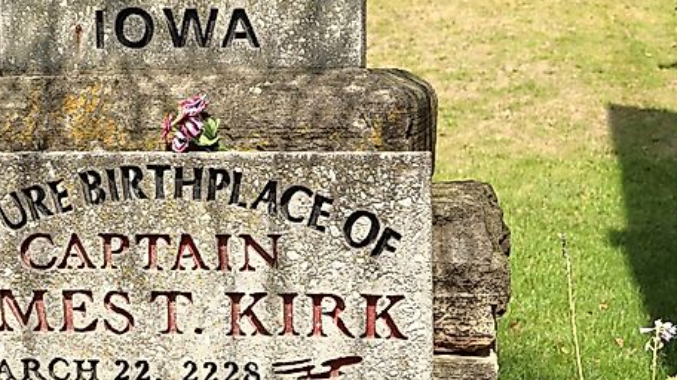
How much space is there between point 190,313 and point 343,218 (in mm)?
501

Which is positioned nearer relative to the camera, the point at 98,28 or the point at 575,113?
the point at 98,28

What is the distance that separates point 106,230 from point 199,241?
26 cm

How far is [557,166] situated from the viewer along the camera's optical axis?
9.72 m

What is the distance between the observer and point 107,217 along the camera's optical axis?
343cm

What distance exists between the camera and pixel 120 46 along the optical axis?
3654 millimetres

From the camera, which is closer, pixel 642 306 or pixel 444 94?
pixel 642 306

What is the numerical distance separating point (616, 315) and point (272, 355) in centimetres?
306

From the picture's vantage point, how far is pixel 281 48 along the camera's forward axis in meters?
3.59

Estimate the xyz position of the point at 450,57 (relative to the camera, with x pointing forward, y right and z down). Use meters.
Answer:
(13.27, 1.16, -1.38)

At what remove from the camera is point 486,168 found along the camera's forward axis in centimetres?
973

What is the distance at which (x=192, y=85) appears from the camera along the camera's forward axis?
354 centimetres

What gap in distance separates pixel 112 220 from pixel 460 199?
0.99m

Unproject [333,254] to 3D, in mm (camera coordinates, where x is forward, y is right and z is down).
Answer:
(3366, -14, 170)

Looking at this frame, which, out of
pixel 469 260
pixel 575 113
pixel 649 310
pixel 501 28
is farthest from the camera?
pixel 501 28

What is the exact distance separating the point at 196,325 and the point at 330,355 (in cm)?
37

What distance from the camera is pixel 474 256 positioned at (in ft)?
11.4

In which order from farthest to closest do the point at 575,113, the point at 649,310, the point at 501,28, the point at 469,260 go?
the point at 501,28 > the point at 575,113 > the point at 649,310 > the point at 469,260

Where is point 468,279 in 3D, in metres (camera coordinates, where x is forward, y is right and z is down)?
(3.45, 0.35, 0.24)

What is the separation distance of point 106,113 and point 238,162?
1.53 feet

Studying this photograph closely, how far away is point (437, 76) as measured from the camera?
41.6ft

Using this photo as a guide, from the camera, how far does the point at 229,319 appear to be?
3.44 meters

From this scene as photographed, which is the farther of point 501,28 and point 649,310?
point 501,28
